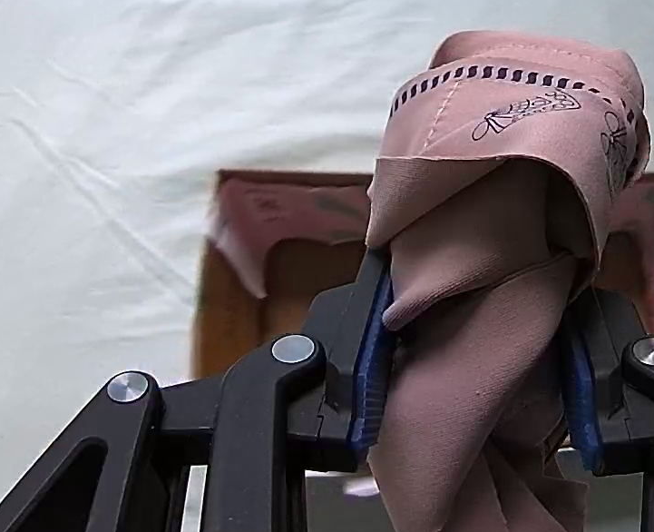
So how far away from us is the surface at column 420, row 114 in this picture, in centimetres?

~10.1 cm

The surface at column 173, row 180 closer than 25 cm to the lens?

no

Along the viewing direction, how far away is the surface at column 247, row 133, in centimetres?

~50.6 cm

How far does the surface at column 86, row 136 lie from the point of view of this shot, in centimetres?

~54.3 cm

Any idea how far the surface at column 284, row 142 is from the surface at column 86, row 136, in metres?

~0.224 m

